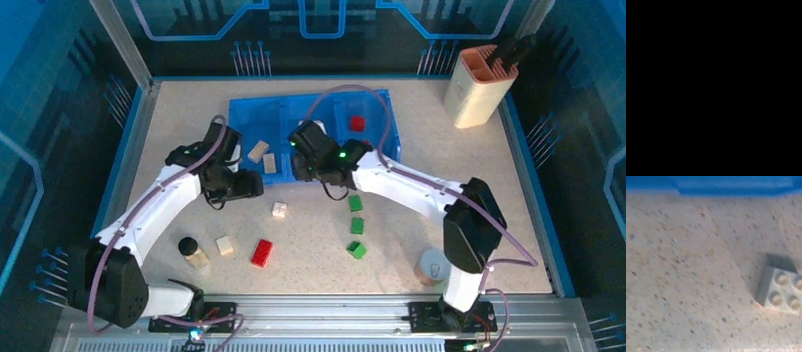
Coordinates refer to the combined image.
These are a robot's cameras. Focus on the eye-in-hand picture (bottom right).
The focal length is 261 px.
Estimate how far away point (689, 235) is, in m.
0.196
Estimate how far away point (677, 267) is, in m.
0.199
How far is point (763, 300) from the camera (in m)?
0.204
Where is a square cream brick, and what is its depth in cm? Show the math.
Pixel: (782, 290)
Edges: (777, 309), (787, 271)
Apparent size = √((787 - 777)² + (309 - 271)²) = 39 px
Real size ≈ 3.1 cm
Depth = focal length × real size / apparent size = 261 × 3.1 / 39 = 20.7 cm
